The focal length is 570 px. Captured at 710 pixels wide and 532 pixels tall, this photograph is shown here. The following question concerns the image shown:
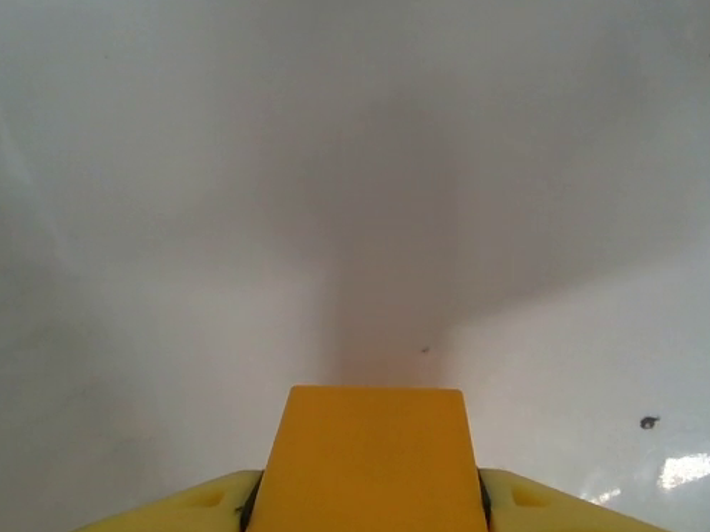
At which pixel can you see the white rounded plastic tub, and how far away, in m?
(123, 153), 0.115 m

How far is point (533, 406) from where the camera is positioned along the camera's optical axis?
4.65 inches

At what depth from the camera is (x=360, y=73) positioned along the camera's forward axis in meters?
0.107

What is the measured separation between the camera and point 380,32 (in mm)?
104

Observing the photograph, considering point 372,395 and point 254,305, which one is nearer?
point 372,395

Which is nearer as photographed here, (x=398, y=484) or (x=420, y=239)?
(x=398, y=484)

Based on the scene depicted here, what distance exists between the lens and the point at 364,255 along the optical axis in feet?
0.380

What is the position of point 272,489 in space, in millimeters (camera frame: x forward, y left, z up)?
(81, 12, -33)

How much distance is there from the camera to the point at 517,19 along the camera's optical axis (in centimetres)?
10.1

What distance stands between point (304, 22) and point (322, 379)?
72 mm

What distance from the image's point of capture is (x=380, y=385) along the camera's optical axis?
122mm

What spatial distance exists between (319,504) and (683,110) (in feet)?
0.297

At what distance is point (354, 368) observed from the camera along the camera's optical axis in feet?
0.398

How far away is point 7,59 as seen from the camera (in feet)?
0.356

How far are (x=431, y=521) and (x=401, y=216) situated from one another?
0.192 ft

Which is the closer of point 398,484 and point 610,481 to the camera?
point 398,484

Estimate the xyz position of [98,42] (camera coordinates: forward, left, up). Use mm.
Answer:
(108, 48, 42)

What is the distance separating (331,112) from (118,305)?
6.2 cm
